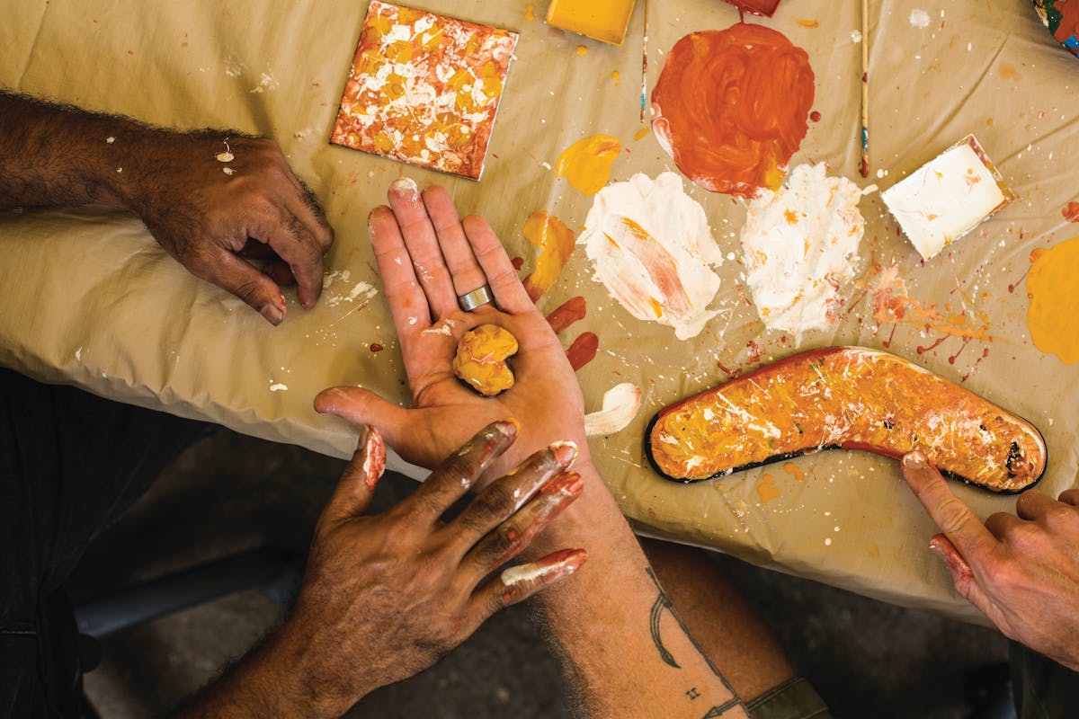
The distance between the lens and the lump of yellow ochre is 63.1 cm.
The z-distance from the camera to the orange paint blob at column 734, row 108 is 69.5 cm.
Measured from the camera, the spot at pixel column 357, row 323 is 68.1 cm away.
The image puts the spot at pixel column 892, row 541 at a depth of 67.7 cm.
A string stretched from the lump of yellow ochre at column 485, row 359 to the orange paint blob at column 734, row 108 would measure 26.4 cm.
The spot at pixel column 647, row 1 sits 70.8 cm from the camera.
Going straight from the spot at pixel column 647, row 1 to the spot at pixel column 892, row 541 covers 43.3 cm.
